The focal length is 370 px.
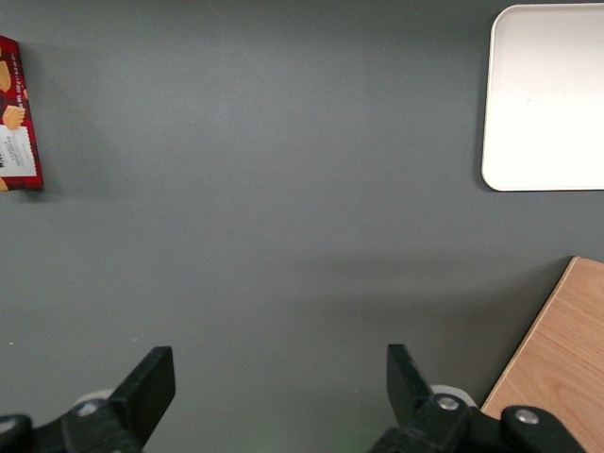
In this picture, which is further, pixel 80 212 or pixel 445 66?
pixel 80 212

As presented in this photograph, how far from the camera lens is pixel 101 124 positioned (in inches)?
21.71

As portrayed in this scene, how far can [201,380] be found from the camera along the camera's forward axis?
24.80 inches

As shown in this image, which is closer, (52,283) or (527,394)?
(527,394)

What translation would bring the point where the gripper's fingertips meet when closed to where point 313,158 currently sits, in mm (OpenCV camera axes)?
(26, -165, 399)

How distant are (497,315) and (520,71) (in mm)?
386

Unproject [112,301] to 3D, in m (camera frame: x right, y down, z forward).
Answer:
(-0.317, 0.116, 0.602)

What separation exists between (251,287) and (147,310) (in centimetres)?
17.9

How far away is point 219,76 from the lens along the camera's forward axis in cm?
54.0

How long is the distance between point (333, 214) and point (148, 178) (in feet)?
0.962

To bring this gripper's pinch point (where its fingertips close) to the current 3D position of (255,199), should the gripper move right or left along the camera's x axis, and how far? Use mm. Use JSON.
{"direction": "left", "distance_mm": 65}

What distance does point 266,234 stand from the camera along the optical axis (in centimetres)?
58.3

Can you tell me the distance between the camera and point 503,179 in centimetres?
56.8

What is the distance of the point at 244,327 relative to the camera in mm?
612

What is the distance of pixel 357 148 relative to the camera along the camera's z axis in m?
0.560

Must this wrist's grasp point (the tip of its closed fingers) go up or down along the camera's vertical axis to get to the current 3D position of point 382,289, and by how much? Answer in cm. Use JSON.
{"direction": "down", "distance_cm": 4.2}

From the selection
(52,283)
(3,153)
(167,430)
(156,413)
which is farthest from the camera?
(167,430)

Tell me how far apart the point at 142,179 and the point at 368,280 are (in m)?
0.391

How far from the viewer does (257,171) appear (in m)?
0.565

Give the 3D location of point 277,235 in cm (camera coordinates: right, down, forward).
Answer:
(-4.2, 0.6, 58.3)

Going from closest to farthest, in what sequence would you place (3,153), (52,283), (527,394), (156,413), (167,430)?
(156,413)
(3,153)
(527,394)
(52,283)
(167,430)

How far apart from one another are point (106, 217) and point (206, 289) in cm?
19.4

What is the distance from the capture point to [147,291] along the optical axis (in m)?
0.599

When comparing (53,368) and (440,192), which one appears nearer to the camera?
(440,192)

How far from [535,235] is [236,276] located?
0.488 m

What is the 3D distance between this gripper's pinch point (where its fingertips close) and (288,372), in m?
0.501

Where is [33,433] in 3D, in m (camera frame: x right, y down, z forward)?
(-0.074, 0.055, 0.100)
